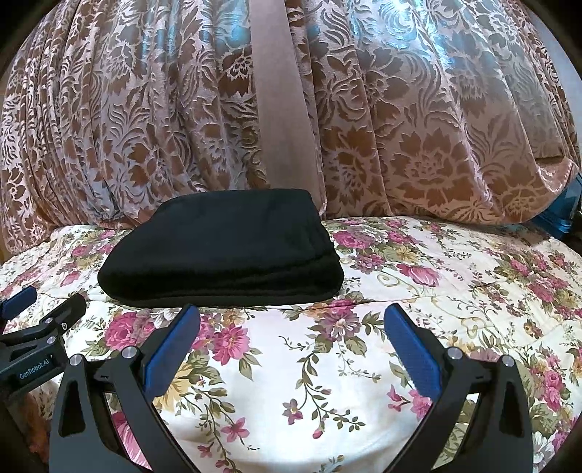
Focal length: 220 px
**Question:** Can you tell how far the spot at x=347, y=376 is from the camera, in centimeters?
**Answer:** 14.9 cm

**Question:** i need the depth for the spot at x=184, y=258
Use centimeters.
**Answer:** 22.1 cm

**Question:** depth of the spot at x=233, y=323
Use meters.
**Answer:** 0.202 m

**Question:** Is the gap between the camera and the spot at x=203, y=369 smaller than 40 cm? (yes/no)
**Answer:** yes

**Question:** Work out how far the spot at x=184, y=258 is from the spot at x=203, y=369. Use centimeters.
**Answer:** 12.0 cm

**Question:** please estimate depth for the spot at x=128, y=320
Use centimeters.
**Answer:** 19.1 cm

